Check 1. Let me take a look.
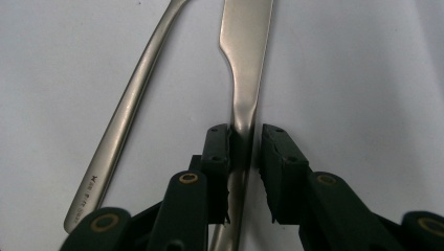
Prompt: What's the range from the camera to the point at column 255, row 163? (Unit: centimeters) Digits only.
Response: 9.5

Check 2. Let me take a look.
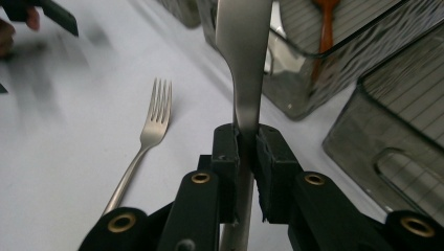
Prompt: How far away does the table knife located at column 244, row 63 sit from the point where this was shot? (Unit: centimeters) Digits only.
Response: 8.7

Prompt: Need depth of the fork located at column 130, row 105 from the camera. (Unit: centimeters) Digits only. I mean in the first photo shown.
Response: 10.5

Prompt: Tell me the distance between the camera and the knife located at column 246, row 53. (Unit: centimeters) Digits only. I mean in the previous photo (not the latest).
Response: 10.0

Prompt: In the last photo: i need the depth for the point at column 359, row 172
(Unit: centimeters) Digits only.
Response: 15.4

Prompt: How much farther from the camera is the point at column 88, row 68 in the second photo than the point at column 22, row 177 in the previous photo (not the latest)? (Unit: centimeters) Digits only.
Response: 15.8

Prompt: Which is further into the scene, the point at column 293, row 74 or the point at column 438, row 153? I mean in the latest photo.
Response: point at column 293, row 74

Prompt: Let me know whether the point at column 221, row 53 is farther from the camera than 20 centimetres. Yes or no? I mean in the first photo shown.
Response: no

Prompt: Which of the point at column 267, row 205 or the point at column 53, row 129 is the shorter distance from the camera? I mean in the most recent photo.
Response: point at column 267, row 205

